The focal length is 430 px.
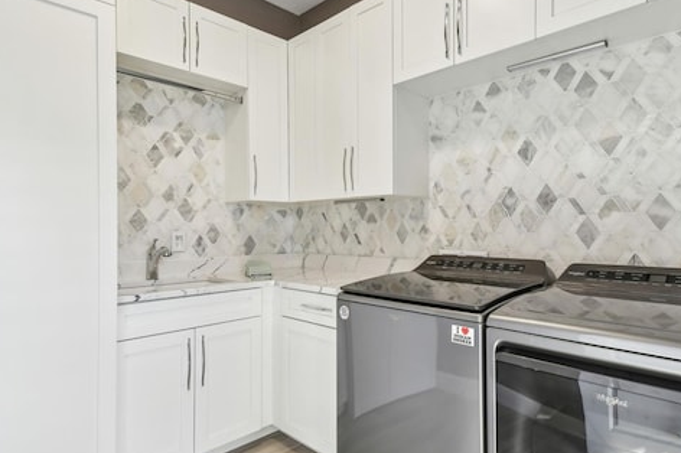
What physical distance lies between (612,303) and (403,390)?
77cm

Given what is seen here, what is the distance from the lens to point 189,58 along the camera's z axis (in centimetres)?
241

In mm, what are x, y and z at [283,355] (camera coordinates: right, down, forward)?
(-304, 716, 2433)

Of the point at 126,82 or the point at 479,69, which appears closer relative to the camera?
the point at 479,69

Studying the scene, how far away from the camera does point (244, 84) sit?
2616mm

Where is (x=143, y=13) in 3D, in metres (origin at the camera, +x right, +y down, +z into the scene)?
(-0.98, -1.08, 2.25)

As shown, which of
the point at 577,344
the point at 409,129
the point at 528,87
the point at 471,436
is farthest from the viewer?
the point at 409,129

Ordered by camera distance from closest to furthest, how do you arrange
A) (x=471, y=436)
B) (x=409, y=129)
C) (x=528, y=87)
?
(x=471, y=436), (x=528, y=87), (x=409, y=129)

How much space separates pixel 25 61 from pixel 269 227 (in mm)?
1719

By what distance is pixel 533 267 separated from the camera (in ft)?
5.79

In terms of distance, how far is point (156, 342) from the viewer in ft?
6.88

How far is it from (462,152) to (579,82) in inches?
25.0

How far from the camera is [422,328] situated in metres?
1.49

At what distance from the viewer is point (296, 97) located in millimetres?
2767

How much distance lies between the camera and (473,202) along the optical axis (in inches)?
83.3

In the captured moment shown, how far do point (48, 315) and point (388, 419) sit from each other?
4.24 ft

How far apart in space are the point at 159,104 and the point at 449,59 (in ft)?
5.63

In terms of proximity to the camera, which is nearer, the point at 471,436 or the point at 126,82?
the point at 471,436

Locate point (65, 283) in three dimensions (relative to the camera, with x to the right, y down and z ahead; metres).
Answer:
(-1.00, 0.21, 1.69)

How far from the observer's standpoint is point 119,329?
6.51 feet

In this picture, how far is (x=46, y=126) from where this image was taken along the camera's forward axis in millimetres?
1648

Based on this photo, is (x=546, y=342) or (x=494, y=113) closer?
(x=546, y=342)

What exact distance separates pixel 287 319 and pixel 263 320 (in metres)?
0.16
